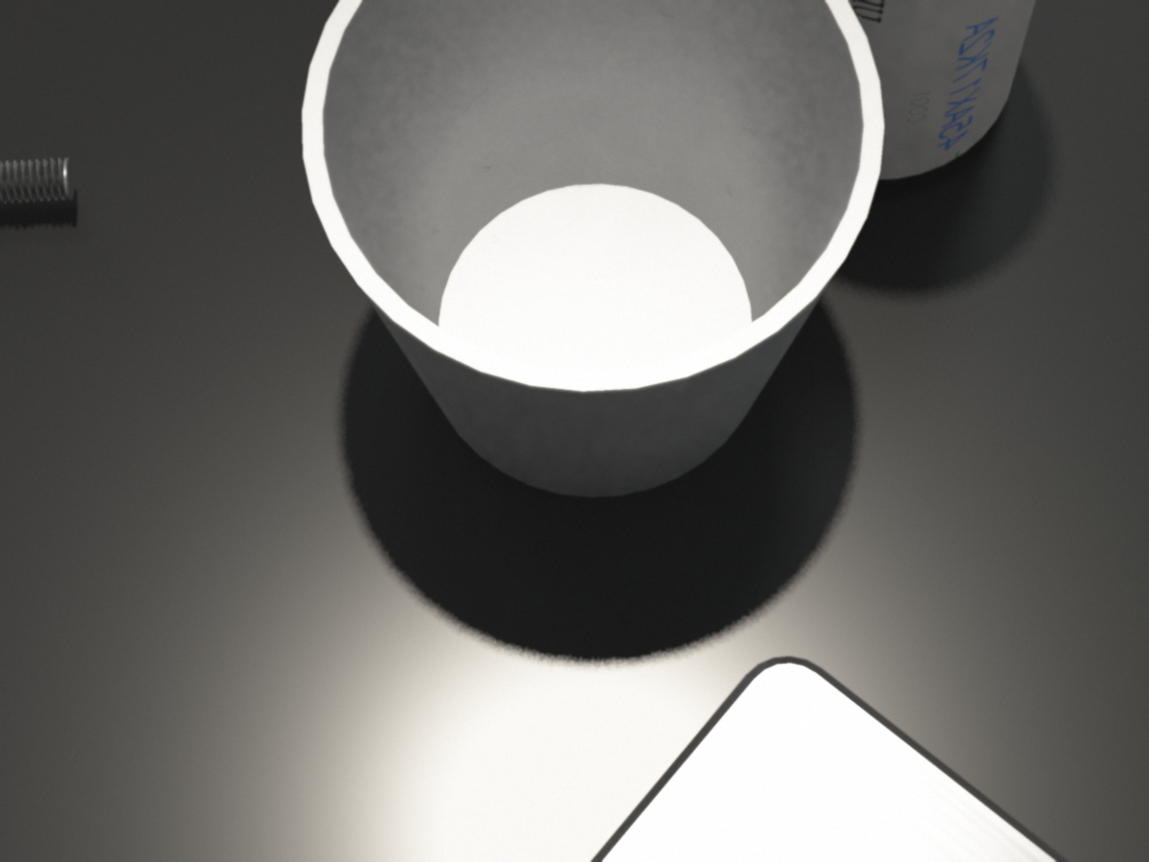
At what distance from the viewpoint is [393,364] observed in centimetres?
52.5

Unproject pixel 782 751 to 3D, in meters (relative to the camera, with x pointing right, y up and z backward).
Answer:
(0.035, -0.054, -0.487)

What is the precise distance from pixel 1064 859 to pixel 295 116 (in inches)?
7.69

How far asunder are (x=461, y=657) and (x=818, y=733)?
0.210 ft

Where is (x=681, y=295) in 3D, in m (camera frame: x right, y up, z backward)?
(0.019, 0.024, -0.525)

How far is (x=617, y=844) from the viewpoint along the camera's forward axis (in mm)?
482

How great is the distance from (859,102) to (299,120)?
5.32 inches

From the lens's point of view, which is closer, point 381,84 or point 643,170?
point 381,84

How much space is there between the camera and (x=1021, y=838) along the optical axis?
482mm

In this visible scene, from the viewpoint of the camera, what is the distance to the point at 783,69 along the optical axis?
0.47 meters

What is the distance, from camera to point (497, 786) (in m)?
0.50

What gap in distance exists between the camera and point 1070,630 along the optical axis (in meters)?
0.51

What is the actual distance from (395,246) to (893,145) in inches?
3.66

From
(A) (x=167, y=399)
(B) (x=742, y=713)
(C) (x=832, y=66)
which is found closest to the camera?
(C) (x=832, y=66)

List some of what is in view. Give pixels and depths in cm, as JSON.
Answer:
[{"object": "cup", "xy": [593, 210], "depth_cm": 53.1}]

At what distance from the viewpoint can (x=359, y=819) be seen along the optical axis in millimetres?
496

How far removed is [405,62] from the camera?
47.4 cm

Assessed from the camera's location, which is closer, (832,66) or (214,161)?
(832,66)
